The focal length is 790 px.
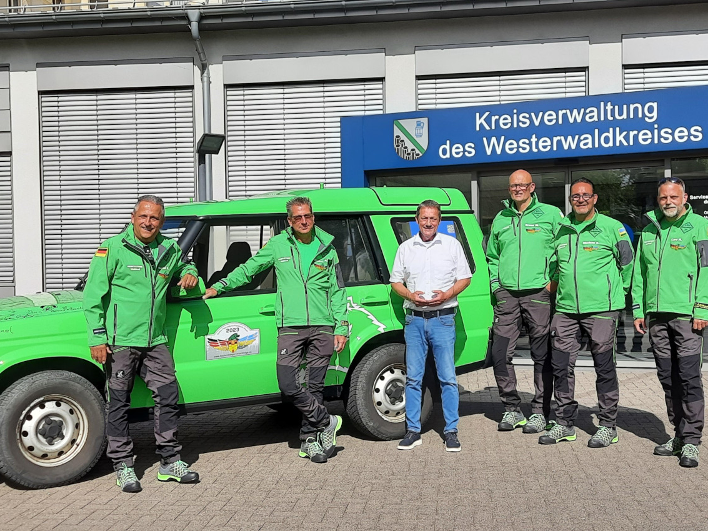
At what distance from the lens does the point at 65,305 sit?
5.70m

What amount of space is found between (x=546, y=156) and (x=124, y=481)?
7.62 meters

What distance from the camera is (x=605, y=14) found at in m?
12.1

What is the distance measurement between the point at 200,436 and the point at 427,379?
2.09 metres

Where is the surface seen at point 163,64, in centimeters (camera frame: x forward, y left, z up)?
(1289, 313, 330)

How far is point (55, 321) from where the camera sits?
538 centimetres

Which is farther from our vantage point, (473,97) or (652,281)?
(473,97)

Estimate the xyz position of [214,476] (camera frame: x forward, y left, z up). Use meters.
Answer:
(5.62, 1.00, -1.51)

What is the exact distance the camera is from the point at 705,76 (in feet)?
39.2

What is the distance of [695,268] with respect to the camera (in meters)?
5.88

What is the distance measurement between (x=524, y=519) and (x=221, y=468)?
236 cm

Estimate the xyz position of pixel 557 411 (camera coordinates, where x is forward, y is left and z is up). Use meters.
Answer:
(6.69, -1.73, -1.24)

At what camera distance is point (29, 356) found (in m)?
5.22

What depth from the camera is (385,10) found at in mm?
12149

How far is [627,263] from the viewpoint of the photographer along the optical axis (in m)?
6.44

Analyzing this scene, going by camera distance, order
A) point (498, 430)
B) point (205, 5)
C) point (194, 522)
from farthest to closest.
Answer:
point (205, 5) > point (498, 430) > point (194, 522)

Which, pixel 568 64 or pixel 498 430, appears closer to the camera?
pixel 498 430

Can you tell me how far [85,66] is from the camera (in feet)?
42.5

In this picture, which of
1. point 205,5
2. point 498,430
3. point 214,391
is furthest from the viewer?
point 205,5

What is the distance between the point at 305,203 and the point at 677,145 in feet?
21.0

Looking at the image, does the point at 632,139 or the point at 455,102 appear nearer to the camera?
the point at 632,139

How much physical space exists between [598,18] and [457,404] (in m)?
8.13

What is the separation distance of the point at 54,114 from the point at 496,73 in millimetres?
7292
